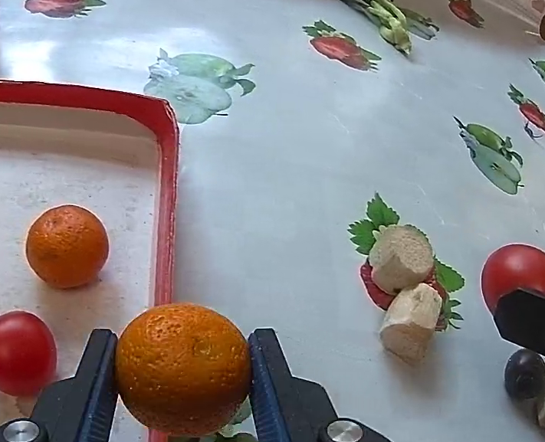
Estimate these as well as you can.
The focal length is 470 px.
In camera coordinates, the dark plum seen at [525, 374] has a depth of 8.8 inches.
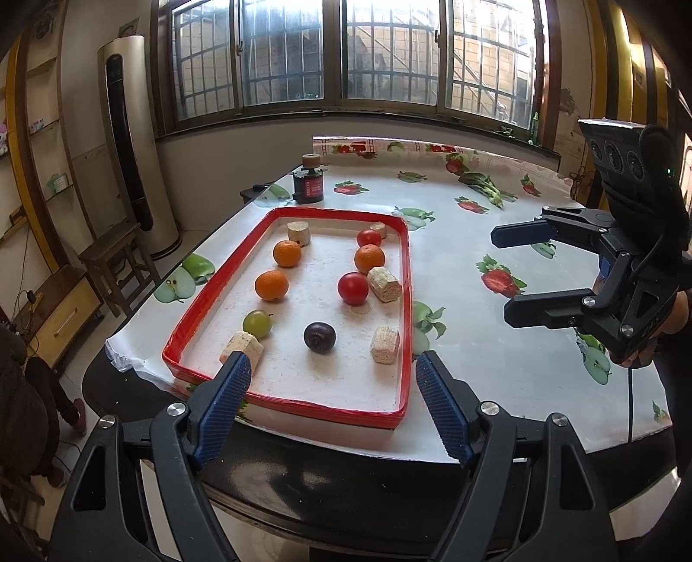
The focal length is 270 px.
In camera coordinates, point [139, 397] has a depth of 6.6 inches.
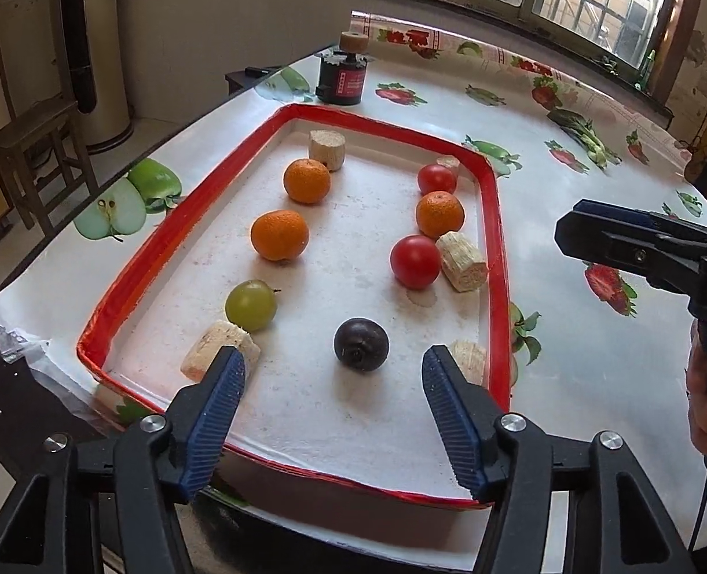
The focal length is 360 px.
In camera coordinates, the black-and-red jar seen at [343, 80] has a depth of 14.8 inches.
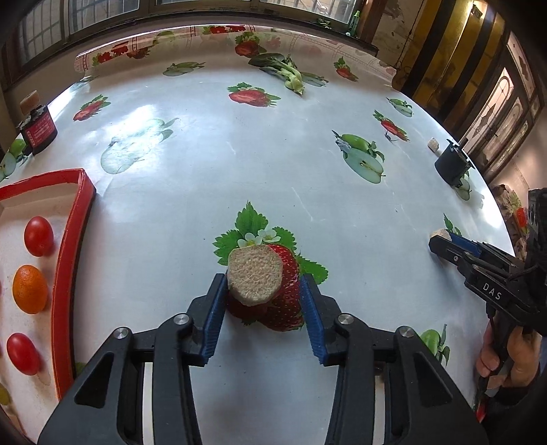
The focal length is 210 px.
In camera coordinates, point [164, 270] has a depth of 5.0 inches.
